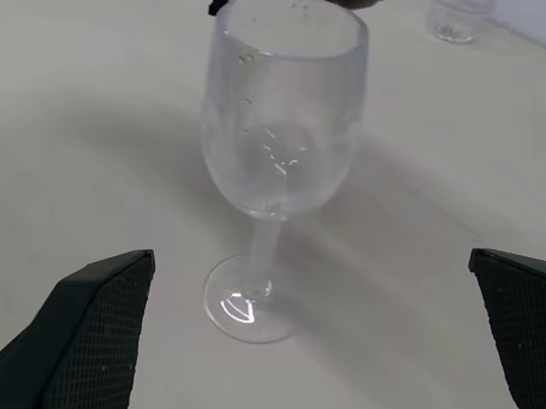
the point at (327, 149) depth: 8 in
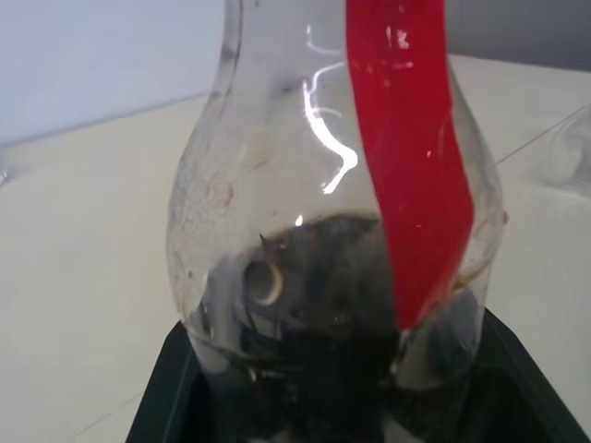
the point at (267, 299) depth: 3 in
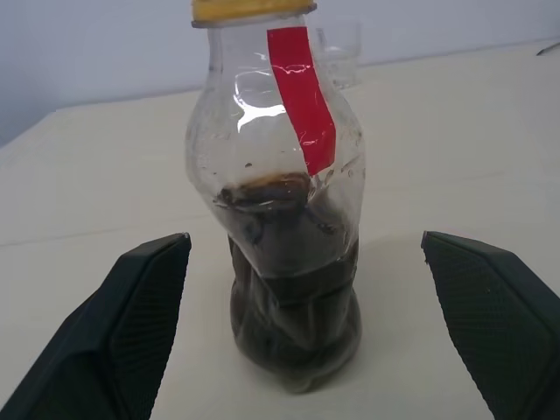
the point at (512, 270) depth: 3 in
